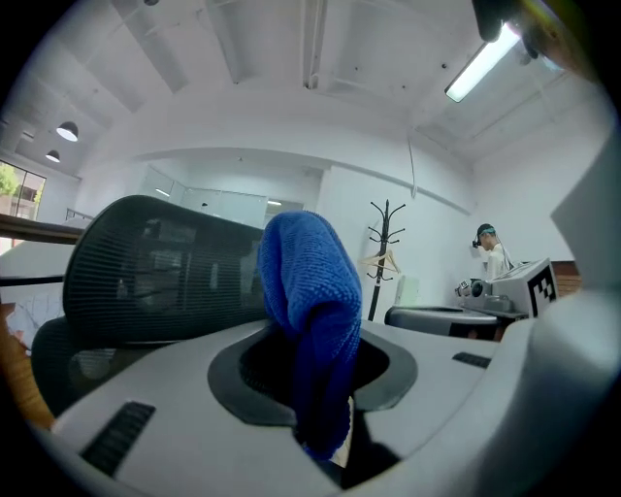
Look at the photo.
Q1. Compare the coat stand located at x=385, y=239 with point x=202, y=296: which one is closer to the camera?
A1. Point x=202, y=296

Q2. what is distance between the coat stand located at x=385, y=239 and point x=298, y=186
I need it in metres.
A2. 2.64 m

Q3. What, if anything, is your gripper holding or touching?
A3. It appears to be holding a blue textured cloth.

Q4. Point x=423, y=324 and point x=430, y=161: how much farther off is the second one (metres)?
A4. 1.41 m

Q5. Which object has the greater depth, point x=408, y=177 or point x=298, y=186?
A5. Point x=298, y=186

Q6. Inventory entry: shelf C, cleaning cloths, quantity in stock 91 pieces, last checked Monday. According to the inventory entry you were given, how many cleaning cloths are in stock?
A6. 91 pieces

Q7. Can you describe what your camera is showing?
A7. A fisheye view of a bright white room shows a blue textured cloth in front of the camera, a dark mesh-backed chair, a black coat stand with a hanger, and a person in the background near some equipment.

